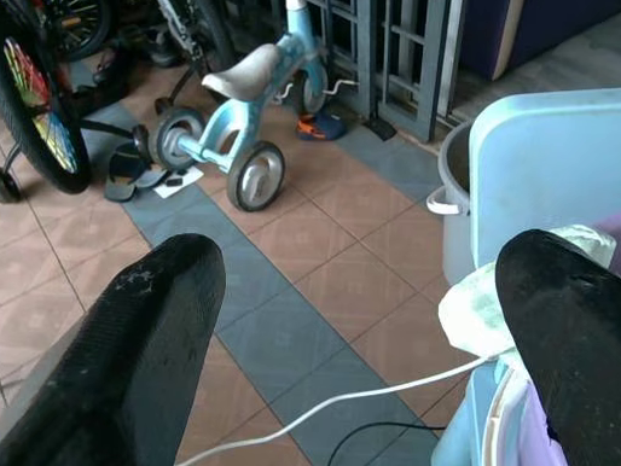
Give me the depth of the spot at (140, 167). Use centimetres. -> Close to 132.6 cm.
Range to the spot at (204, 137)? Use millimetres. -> Looks like 1252 mm.
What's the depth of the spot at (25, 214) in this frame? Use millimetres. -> Roughly 1280 mm.
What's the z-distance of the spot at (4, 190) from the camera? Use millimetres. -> Roughly 1272 mm from the viewpoint.
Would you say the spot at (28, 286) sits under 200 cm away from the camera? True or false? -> true
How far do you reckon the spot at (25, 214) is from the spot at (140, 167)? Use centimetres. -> I get 30.8 cm.
